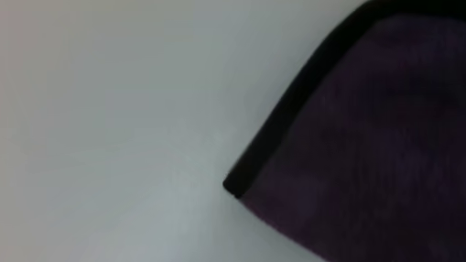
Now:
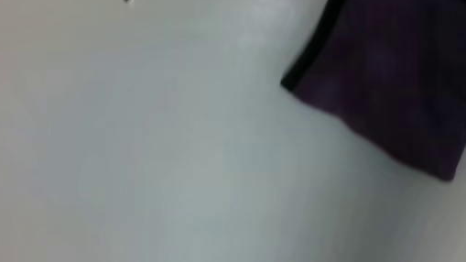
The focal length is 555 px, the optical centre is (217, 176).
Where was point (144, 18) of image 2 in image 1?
[193, 0]
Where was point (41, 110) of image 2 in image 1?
out of view
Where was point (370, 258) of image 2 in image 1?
out of view
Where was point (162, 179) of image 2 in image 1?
[142, 255]
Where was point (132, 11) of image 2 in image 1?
out of view
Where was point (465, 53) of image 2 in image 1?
out of view
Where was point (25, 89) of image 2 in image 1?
out of view
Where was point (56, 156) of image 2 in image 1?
out of view
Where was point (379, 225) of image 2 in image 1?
out of view
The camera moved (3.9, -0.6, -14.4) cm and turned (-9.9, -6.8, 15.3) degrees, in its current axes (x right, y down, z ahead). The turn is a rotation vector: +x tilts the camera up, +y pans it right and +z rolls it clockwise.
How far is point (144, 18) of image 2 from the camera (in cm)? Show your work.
Same point in image 1: (193, 0)
Lens distortion: small
With the camera's turn undone = (193, 0) rotated by (9.9, 6.8, -15.3) degrees = (197, -106)
Parallax in y = -106 - 18 = -124 px
Pixels from centre = -106 - 176 = -282 px
Depth = (focal length × move down - pixels from centre × move ahead) / parallax = (555 × (-0.6) - (-282) × (-14.4)) / (-124) = (-333 - 4060.8) / (-124) = -4393.8 / (-124) = 35.4 cm
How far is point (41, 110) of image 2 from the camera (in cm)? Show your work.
Same point in image 1: out of view, so can't triangulate
Depth by eye ≈ 37.8 cm
